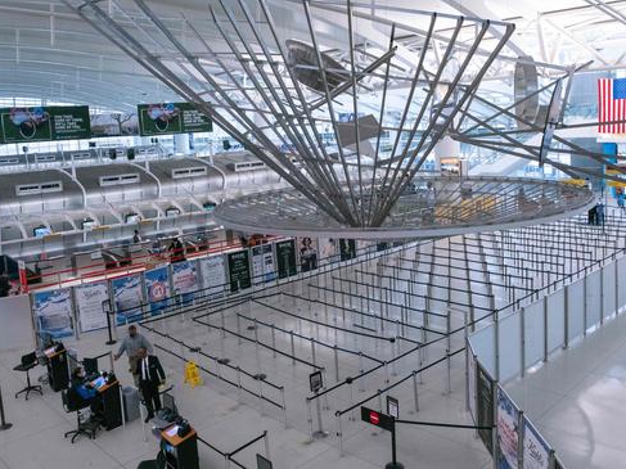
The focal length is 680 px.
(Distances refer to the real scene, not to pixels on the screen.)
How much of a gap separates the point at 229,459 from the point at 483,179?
12.1 meters

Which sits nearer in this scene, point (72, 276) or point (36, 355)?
point (36, 355)

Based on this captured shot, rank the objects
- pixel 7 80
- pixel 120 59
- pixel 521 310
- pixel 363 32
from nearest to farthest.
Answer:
1. pixel 521 310
2. pixel 363 32
3. pixel 120 59
4. pixel 7 80

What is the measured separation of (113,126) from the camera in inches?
1414

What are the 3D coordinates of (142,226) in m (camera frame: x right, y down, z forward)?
(-7.72, -0.35, 31.05)

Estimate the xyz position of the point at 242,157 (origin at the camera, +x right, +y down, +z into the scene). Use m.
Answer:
(-4.01, -4.39, 38.79)

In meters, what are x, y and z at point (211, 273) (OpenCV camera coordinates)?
(-3.02, 1.15, 20.37)

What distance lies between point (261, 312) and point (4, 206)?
50.9 feet

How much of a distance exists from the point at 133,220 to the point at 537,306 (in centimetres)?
2147

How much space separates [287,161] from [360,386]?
456 centimetres

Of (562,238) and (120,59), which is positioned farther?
(120,59)

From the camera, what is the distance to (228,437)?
1132cm

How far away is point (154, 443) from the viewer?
11.4m

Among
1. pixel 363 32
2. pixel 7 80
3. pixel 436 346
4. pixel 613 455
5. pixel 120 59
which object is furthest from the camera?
pixel 7 80

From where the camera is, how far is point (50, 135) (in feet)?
90.8

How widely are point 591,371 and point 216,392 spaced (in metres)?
7.34

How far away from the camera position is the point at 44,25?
25.9m

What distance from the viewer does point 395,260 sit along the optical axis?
23238mm

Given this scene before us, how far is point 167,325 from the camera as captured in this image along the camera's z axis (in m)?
18.1

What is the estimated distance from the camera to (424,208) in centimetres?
1659

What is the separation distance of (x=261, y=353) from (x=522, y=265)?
10.2 m

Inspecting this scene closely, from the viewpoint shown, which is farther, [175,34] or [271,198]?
[175,34]

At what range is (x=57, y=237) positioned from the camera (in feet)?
94.3
